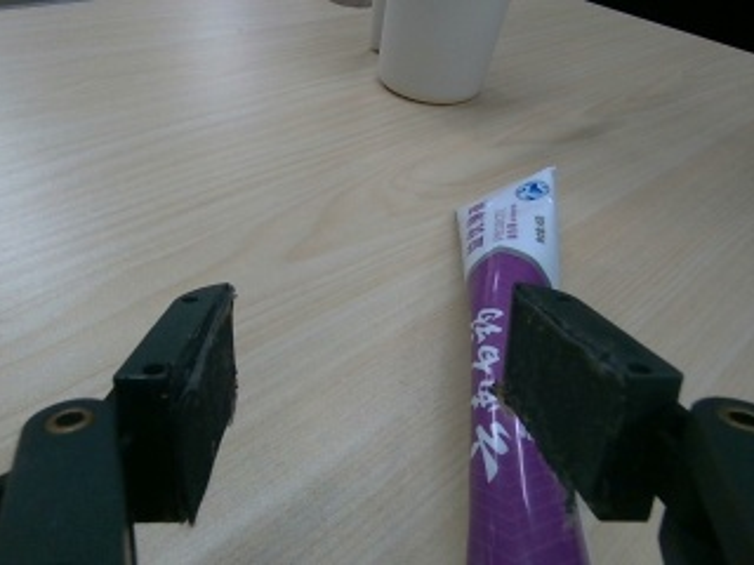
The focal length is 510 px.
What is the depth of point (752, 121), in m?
0.354
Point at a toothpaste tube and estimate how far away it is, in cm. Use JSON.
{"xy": [526, 530], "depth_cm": 10.7}
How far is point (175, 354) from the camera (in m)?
0.073
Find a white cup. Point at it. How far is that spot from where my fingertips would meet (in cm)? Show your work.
Where the fingertips would meet: pixel (373, 316), depth ~ 11.4 cm
White cup: pixel (439, 31), depth ~ 29.1 cm
Forward = object depth - fingertip depth = 29.1 - 11.4 = 17.7 cm
Right of the fingertips ~ 5.3 cm
Down from the fingertips ~ -15.1 cm
Total distance = sqrt(forward**2 + right**2 + down**2) = sqrt(17.7**2 + 5.3**2 + (-15.1)**2) = 23.9 cm
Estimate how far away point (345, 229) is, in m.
0.222
